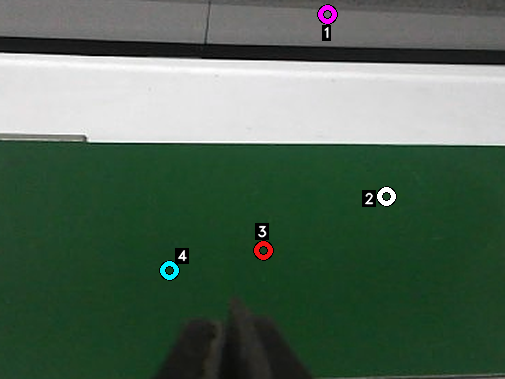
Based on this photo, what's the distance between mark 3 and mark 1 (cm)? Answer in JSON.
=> {"answer_cm": 26.4}
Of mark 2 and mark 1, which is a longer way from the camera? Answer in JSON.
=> {"answer": "mark 1"}
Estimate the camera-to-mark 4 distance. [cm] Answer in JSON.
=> {"answer_cm": 32.9}
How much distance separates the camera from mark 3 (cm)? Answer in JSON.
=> {"answer_cm": 34.5}
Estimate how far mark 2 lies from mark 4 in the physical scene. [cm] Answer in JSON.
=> {"answer_cm": 13.2}
